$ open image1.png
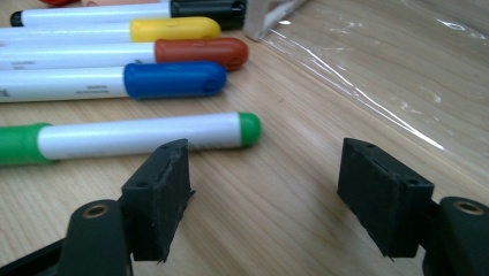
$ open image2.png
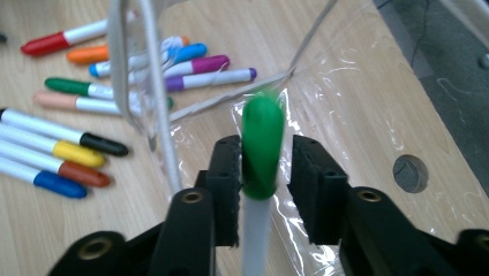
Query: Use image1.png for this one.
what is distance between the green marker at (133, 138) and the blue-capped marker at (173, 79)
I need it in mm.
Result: About 35mm.
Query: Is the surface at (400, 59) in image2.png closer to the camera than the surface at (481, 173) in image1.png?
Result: Nope.
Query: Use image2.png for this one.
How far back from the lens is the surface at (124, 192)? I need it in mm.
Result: About 264mm.
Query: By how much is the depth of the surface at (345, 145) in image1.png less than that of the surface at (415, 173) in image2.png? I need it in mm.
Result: 233mm.
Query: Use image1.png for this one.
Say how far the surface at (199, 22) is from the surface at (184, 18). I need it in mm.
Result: About 9mm.
